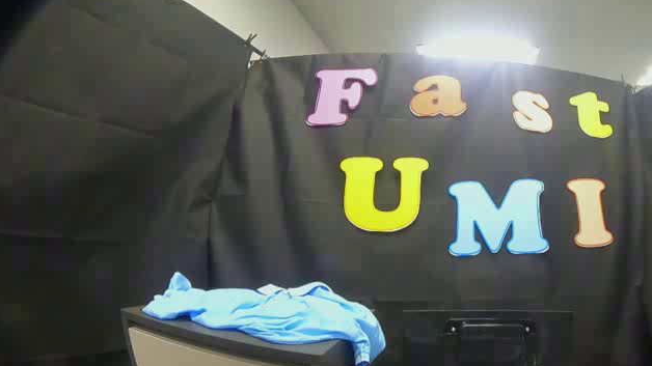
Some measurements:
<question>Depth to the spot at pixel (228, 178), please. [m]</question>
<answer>1.25 metres</answer>
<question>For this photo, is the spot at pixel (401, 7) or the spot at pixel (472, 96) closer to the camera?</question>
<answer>The spot at pixel (472, 96)</answer>
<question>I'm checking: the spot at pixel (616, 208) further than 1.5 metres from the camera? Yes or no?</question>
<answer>No</answer>
